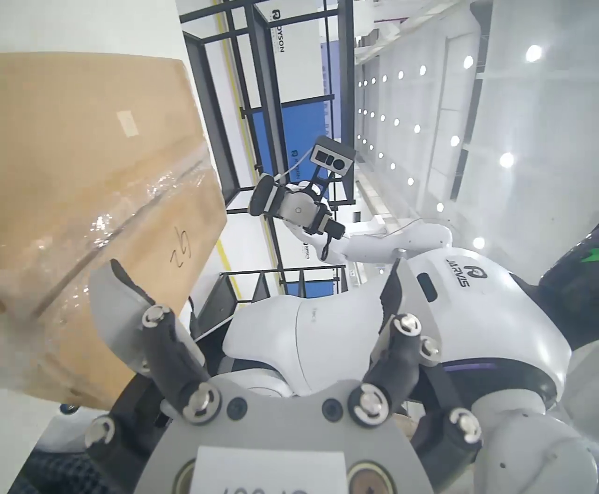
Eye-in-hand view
The spot at x=71, y=187 appears at a camera distance of 0.136 metres.
From the camera's viewpoint, the farther of the spot at x=189, y=259 and the spot at x=378, y=119 is the spot at x=378, y=119.
The estimated distance from the spot at x=367, y=112 to the spot at x=378, y=119 is 0.378 metres.
In this image, the depth of the spot at x=130, y=180 is roughly 0.187 metres.
From the viewpoint of this photo, the spot at x=488, y=424 is 0.274 metres away.
In this image, the depth of the spot at x=367, y=112 is roughly 5.411 metres.
